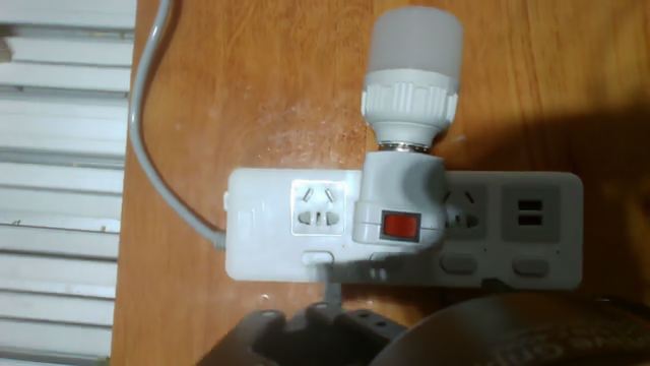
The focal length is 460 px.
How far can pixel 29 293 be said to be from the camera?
32.5 cm

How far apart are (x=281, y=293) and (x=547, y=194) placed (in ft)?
0.588

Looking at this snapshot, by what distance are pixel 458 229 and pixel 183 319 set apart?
19.3 centimetres

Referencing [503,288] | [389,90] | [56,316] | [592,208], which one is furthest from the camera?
[56,316]

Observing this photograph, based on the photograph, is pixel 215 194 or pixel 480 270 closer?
pixel 480 270

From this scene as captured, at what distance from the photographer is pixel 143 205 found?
1.051 feet

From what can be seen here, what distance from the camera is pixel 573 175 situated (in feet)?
0.901

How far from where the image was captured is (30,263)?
326mm

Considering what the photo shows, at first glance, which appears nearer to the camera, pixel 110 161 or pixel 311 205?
pixel 311 205

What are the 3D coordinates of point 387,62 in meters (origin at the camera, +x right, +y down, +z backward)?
(0.027, -0.059, -0.221)

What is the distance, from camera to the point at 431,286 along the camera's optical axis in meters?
0.279

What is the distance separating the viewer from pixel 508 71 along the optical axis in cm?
30.8

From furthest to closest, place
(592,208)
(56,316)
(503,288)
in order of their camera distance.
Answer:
(56,316) > (592,208) > (503,288)

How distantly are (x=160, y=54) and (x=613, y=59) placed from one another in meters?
0.306

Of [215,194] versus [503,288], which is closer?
[503,288]

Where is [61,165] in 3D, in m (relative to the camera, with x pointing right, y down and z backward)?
(-0.191, -0.014, -0.327)

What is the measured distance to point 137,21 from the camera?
324mm

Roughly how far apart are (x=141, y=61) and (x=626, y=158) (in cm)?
32.9

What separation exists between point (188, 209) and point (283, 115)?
0.091m

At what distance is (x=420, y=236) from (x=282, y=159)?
132 mm

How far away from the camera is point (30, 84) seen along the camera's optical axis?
329 mm

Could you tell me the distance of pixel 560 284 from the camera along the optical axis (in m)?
0.271

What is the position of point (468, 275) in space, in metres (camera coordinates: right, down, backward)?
(0.082, 0.054, -0.275)
